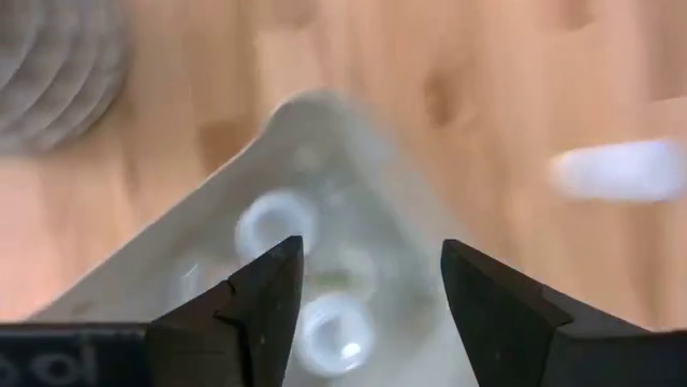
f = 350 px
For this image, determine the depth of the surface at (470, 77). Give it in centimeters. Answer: 22 cm.
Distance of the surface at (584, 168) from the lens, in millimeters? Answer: 208 mm.
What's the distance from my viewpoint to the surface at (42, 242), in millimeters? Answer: 195 mm.
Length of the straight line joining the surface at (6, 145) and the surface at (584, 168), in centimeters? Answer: 31 cm.
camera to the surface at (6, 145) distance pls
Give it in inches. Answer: 7 in.
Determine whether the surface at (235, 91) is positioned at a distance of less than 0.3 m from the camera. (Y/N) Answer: Y.
